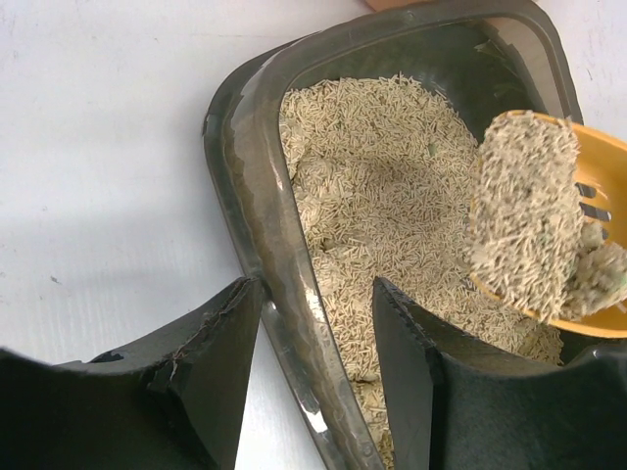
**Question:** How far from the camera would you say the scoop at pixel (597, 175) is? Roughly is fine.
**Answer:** Judging by eye, the scoop at pixel (597, 175) is 20 centimeters from the camera.

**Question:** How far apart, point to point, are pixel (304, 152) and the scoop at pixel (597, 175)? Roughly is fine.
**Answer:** The real-world distance between pixel (304, 152) and the scoop at pixel (597, 175) is approximately 19 centimeters.

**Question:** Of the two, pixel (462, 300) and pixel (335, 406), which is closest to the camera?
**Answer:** Of pixel (462, 300) and pixel (335, 406), the one in front from the camera's view is pixel (335, 406).

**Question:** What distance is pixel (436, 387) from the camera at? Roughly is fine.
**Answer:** From the lens, pixel (436, 387) is about 7 centimeters away.

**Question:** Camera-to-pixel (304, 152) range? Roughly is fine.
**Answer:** The z-distance from the camera to pixel (304, 152) is 29 centimeters.

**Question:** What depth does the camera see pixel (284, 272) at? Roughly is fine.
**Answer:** In camera coordinates, pixel (284, 272) has a depth of 21 centimeters.

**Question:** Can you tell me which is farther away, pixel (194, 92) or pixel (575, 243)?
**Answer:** When pixel (194, 92) and pixel (575, 243) are compared by camera distance, the farther is pixel (194, 92).

